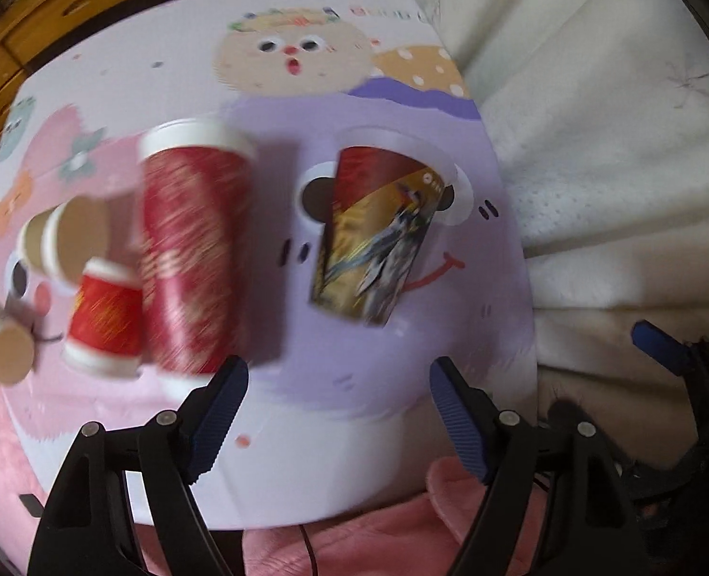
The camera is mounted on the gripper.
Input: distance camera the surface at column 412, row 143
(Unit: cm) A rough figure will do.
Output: Around 17 centimetres.
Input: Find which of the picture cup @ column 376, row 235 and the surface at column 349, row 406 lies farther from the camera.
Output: The surface at column 349, row 406 is deeper.
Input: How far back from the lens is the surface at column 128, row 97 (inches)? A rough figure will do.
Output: I'd estimate 7 inches.
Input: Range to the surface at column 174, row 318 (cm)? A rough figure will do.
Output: Depth: 14 centimetres.
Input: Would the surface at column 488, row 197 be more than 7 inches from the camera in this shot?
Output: yep
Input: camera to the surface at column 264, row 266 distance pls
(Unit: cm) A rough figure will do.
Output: 22 centimetres or so.
